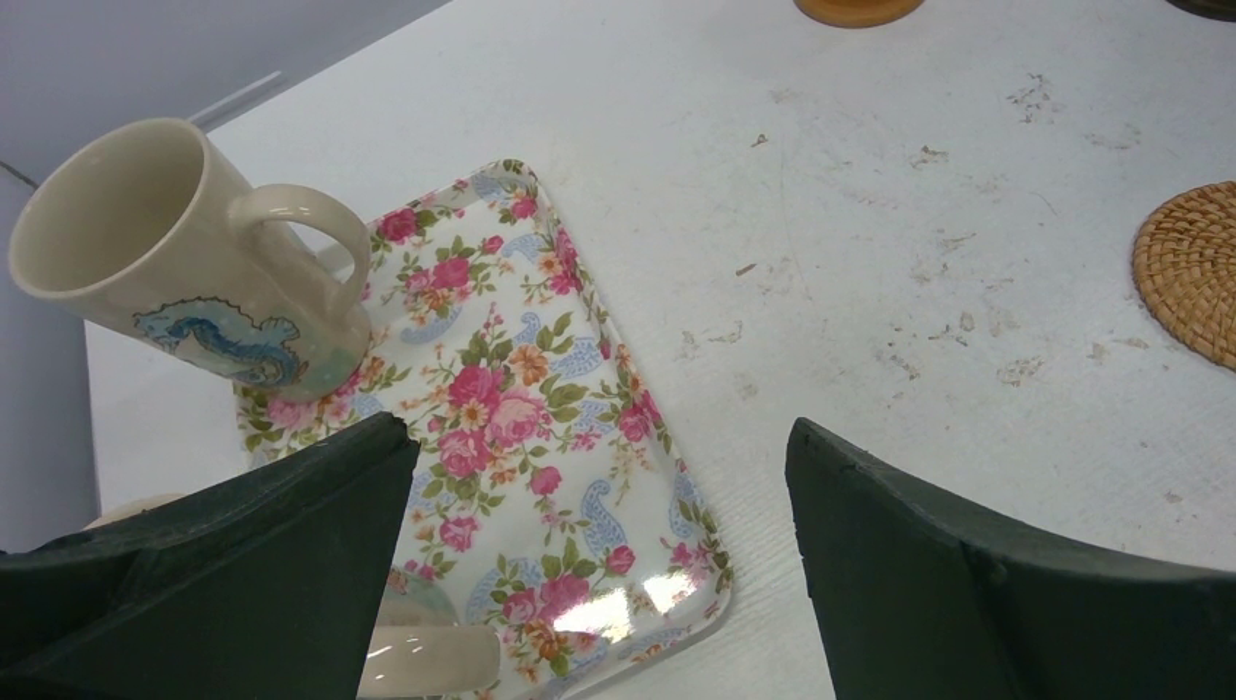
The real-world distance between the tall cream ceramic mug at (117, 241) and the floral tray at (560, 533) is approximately 9.9 in.
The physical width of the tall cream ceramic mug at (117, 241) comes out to 3.4 in.
